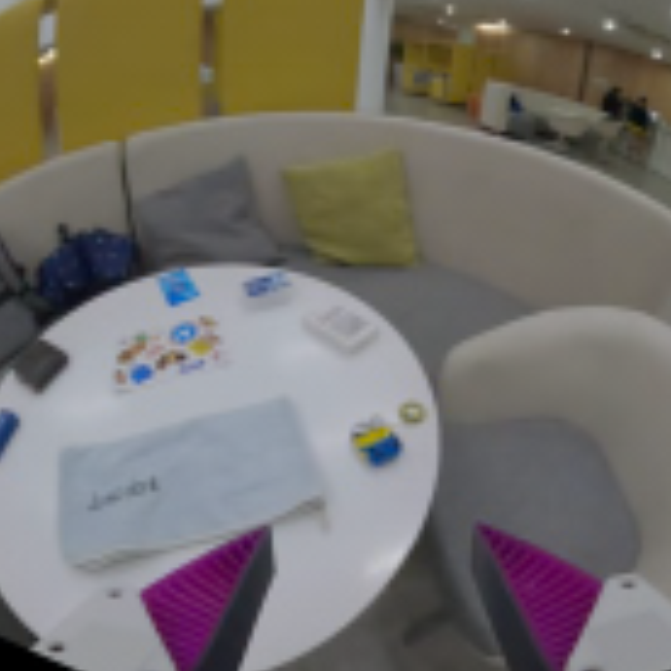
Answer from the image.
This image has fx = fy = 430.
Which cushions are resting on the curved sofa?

A grey one and a yellow-green one

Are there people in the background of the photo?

Yes, at the upper right

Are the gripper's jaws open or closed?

Open

Find the distance between the round white table at (114, 571) and the spot at pixel (658, 435). (Unit: inches)

38.7 inches.

